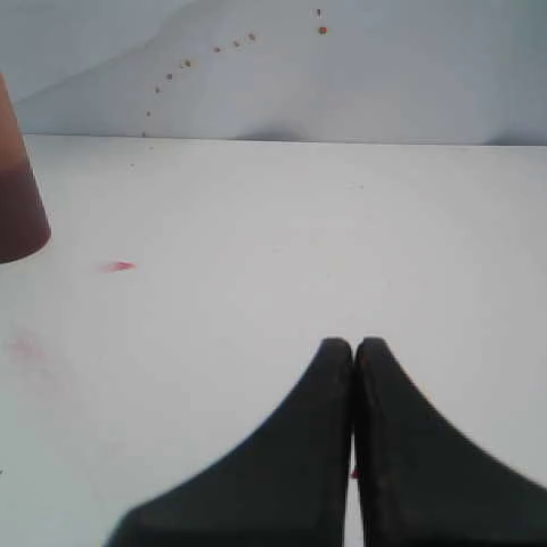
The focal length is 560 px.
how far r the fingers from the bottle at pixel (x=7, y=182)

40.5 centimeters.

